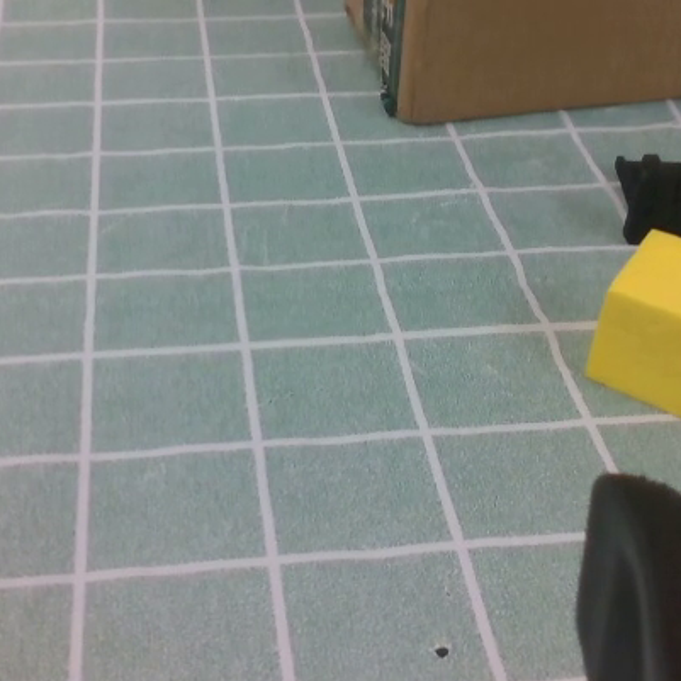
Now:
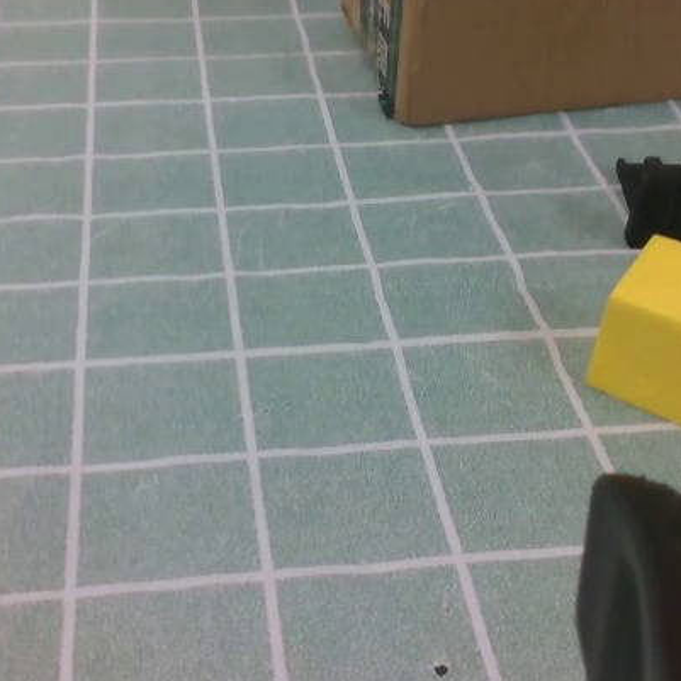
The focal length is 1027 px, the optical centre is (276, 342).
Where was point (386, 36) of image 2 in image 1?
[389, 36]
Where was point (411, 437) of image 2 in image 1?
[413, 427]
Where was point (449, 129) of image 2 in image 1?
[450, 128]
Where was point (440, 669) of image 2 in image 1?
[441, 651]
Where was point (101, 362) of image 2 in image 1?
[108, 354]
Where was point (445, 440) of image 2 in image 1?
[446, 430]
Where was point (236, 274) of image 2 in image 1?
[242, 268]
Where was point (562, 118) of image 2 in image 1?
[563, 116]
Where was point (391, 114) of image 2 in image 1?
[393, 113]
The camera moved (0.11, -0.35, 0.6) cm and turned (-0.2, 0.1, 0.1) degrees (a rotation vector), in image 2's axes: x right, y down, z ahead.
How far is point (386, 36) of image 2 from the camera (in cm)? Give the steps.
Match in image 1: (389, 36)
Lens distortion: small
Corrected for the turn = (389, 36) rotated by (0.2, -0.1, -0.1) degrees = (387, 32)
Disparity in y = 32 - 36 = -4 px, too small to triangulate
Depth ≈ 42.4 cm
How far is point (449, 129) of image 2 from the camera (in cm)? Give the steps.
Match in image 1: (450, 128)
Lens distortion: small
Corrected for the turn = (450, 128) rotated by (0.2, -0.1, -0.1) degrees = (448, 124)
Disparity in y = 124 - 129 = -5 px, too small to triangulate
Depth ≈ 43.4 cm
